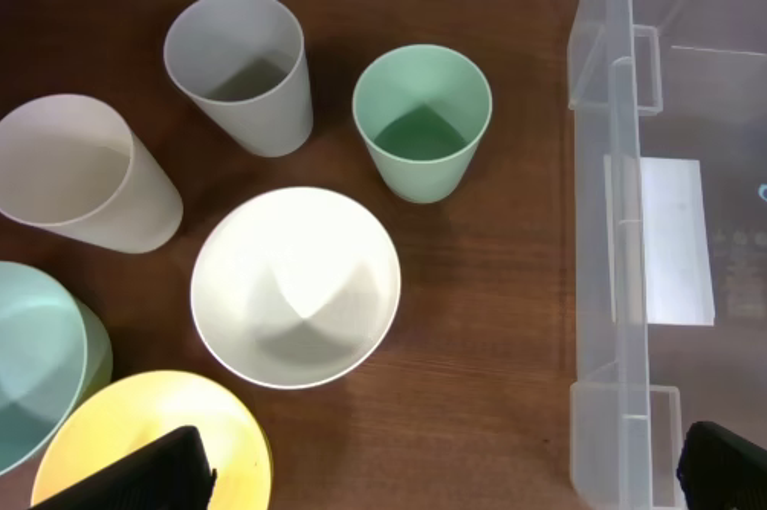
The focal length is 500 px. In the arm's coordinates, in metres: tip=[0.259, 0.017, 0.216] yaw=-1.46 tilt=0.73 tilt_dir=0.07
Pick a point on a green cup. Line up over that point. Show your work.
Green cup: at (423, 100)
Spot straight below the gripper: (431, 426)
Offset right in the picture ≈ -0.011 m
Offset up in the picture ≈ 0.209 m
Picture right, in the arm's axes = (cos(yaw), sin(yaw)) = (cos(-1.46), sin(-1.46)) = (0.111, -0.994)
Picture up, in the arm's axes = (-sin(yaw), cos(yaw)) = (0.994, 0.111)
Move = offset right × picture right + offset up × picture up = -0.011 × (0.111, -0.994) + 0.209 × (0.994, 0.111) = (0.207, 0.034) m
Target = tip + move = (0.259, 0.017) + (0.207, 0.034) = (0.466, 0.051) m
Distance to move = √(0.207² + 0.034²) = 0.210 m
Lined up before moving (within 0.02 m)? 0.210 ≥ 0.02, so no
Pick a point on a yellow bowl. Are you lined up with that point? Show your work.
Yellow bowl: at (159, 402)
Spot straight below the gripper: (431, 426)
Offset right in the picture ≈ -0.160 m
Offset up in the picture ≈ 0.012 m
Picture right, in the arm's axes = (cos(yaw), sin(yaw)) = (cos(-1.46), sin(-1.46)) = (0.111, -0.994)
Picture up, in the arm's axes = (-sin(yaw), cos(yaw)) = (0.994, 0.111)
Move = offset right × picture right + offset up × picture up = -0.160 × (0.111, -0.994) + 0.012 × (0.994, 0.111) = (-0.006, 0.160) m
Target = tip + move = (0.259, 0.017) + (-0.006, 0.160) = (0.253, 0.177) m
Distance to move = √((-0.006)² + 0.160²) = 0.160 m
Lined up (within 0.02 m)? 0.160 ≥ 0.02, so no
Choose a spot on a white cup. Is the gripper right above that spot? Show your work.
White cup: at (233, 45)
Spot straight below the gripper: (431, 426)
Offset right in the picture ≈ -0.135 m
Offset up in the picture ≈ 0.235 m
Picture right, in the arm's axes = (cos(yaw), sin(yaw)) = (cos(-1.46), sin(-1.46)) = (0.111, -0.994)
Picture up, in the arm's axes = (-sin(yaw), cos(yaw)) = (0.994, 0.111)
Move = offset right × picture right + offset up × picture up = -0.135 × (0.111, -0.994) + 0.235 × (0.994, 0.111) = (0.219, 0.160) m
Target = tip + move = (0.259, 0.017) + (0.219, 0.160) = (0.478, 0.177) m
Distance to move = √(0.219² + 0.160²) = 0.271 m
Lined up (within 0.02 m)? 0.271 ≥ 0.02, so no
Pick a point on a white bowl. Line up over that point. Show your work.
White bowl: at (298, 275)
Spot straight below the gripper: (431, 426)
Offset right in the picture ≈ -0.092 m
Offset up in the picture ≈ 0.096 m
Picture right, in the arm's axes = (cos(yaw), sin(yaw)) = (cos(-1.46), sin(-1.46)) = (0.111, -0.994)
Picture up, in the arm's axes = (-sin(yaw), cos(yaw)) = (0.994, 0.111)
Move = offset right × picture right + offset up × picture up = -0.092 × (0.111, -0.994) + 0.096 × (0.994, 0.111) = (0.085, 0.102) m
Target = tip + move = (0.259, 0.017) + (0.085, 0.102) = (0.344, 0.119) m
Distance to move = √(0.085² + 0.102²) = 0.133 m
Lined up before moving (within 0.02 m)? 0.133 ≥ 0.02, so no
